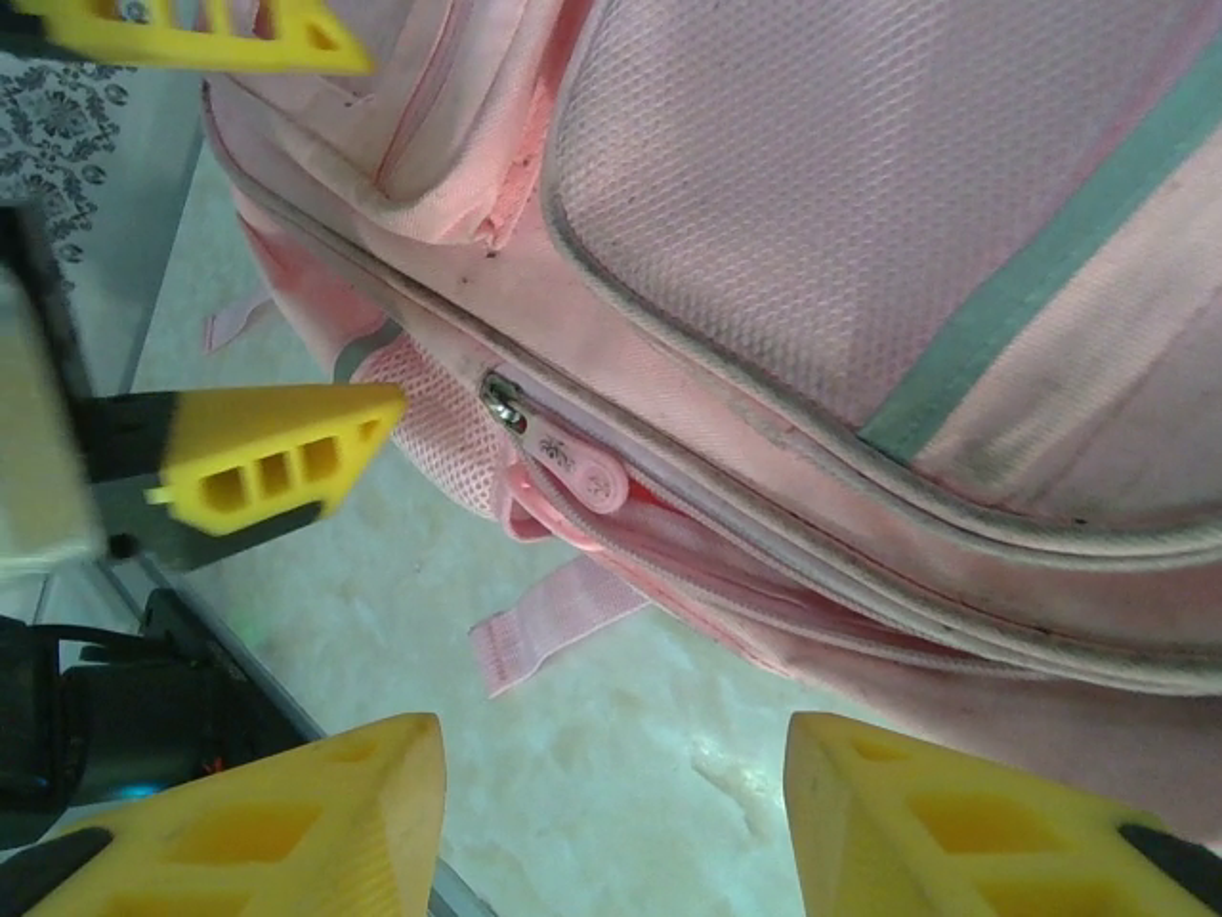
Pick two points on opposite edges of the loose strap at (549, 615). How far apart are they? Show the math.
Physical size ≈ 2.5 cm
Endpoints: (532, 587), (568, 646)
Apparent size = √((568 − 532)² + (646 − 587)²) = 69 px
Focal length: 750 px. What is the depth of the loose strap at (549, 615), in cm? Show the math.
Depth = focal length × physical size / apparent size = 750 × 2.5 / 69 = 27.2 cm
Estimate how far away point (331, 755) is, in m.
0.077
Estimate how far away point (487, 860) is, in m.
0.258
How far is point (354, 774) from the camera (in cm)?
7.3
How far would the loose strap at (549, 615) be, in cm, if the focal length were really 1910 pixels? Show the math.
Depth = focal length × physical size / apparent size = 1910 × 2.5 / 69 = 69.2 cm
